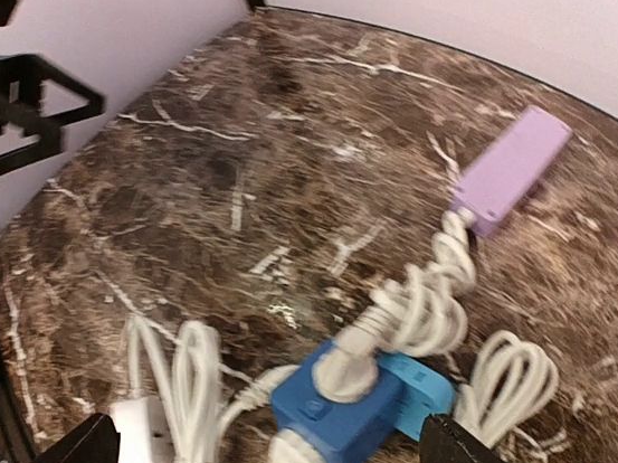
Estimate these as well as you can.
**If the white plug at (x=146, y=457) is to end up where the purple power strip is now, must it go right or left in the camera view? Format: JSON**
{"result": "right"}

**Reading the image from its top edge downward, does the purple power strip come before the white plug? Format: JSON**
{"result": "yes"}

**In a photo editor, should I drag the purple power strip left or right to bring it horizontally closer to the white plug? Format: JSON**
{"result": "left"}

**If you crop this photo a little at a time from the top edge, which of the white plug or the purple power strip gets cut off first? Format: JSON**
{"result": "the purple power strip"}

